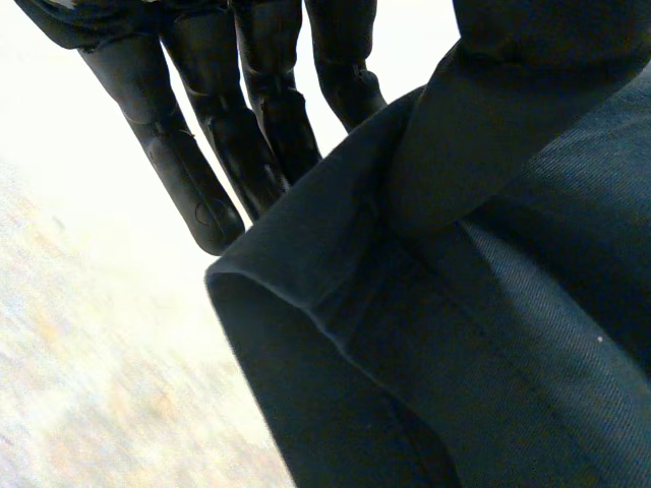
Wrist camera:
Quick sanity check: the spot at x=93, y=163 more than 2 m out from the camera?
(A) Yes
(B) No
B
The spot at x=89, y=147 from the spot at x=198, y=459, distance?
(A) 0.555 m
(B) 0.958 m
A
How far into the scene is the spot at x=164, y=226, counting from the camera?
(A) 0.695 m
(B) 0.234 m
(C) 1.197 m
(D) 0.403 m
A
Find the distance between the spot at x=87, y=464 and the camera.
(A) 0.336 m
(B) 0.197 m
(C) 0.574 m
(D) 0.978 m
C
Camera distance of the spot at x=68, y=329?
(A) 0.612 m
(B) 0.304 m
A
